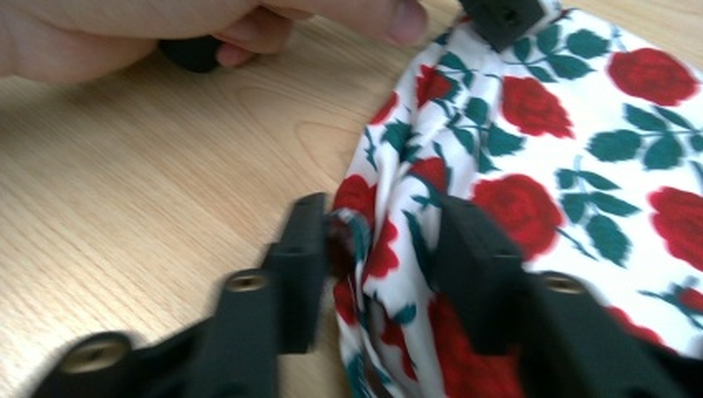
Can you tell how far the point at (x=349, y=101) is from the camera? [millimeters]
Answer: That's 147 mm.
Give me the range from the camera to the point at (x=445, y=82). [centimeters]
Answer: About 14.2 cm from the camera.
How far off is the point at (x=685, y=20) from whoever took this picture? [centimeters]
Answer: Roughly 20.9 cm from the viewpoint.
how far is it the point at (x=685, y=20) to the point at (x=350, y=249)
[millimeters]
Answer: About 258 mm.
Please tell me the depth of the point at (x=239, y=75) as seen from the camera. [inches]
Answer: Roughly 5.9 in from the viewpoint.
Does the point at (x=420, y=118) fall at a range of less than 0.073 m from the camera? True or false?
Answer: false
